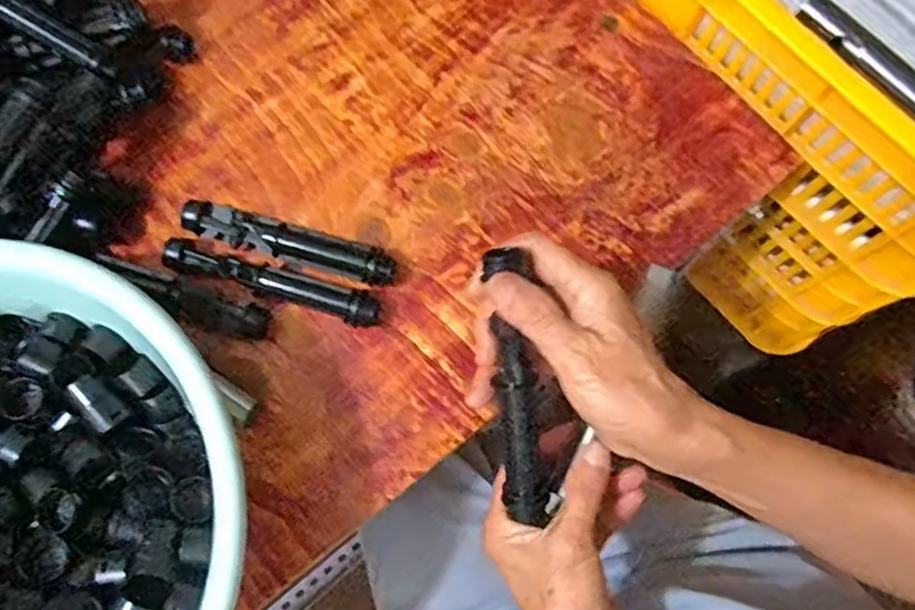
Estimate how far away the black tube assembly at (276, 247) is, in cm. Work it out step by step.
Edge pixels: (180, 212), (398, 273)
Actual size: about 14.9 cm
Size in pixels = sqrt((398 - 180)^2 + (273 - 212)^2) = 226 px
Focal length: about 680 px
Distance = focal length * actual size / size in pixels = 680 * 14.9 / 226 = 44.8 cm
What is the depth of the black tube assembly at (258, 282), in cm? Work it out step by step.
Edge pixels: (164, 247), (381, 316)
Actual size: about 14.9 cm
Size in pixels = sqrt((381 - 164)^2 + (316 - 247)^2) = 228 px
Distance = focal length * actual size / size in pixels = 680 * 14.9 / 228 = 44.4 cm
